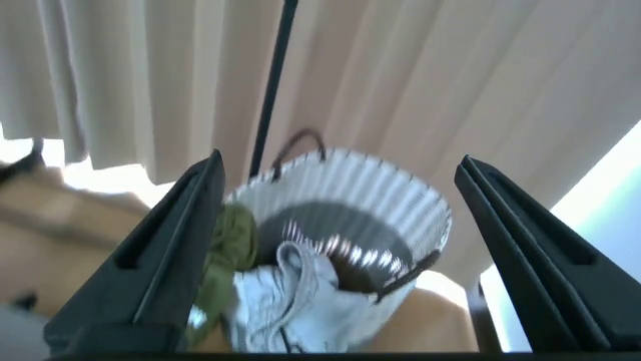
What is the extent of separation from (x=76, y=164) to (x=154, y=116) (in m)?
0.333

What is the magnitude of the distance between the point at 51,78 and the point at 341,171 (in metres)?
0.788

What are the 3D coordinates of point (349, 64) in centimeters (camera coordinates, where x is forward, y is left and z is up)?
(76.3, -7.0, 27.5)

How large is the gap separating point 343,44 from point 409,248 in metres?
0.496

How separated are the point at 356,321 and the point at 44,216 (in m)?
0.918

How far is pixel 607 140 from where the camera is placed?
0.830 metres

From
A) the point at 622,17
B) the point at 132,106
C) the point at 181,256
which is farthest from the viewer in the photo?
the point at 132,106

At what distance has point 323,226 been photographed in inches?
33.86

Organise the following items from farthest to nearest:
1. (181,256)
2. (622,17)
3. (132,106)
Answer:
(132,106)
(622,17)
(181,256)

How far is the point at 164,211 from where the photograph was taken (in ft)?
0.473

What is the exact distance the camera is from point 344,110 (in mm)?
836

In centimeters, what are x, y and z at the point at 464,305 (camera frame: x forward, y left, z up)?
(110.1, -49.0, -41.4)

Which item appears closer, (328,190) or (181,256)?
(181,256)

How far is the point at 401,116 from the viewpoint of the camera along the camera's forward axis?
2.752 feet

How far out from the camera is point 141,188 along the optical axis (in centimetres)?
104.0

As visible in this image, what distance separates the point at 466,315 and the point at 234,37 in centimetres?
108.0

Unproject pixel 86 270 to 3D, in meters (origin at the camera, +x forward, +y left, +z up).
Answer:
(0.817, 0.586, -0.220)

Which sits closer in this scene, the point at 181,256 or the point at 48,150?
the point at 181,256

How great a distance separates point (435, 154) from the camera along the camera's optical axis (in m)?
0.908

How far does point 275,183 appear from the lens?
66.7 centimetres

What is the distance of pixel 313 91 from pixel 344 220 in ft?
1.107

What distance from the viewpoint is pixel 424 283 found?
1137 millimetres

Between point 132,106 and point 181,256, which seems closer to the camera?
point 181,256
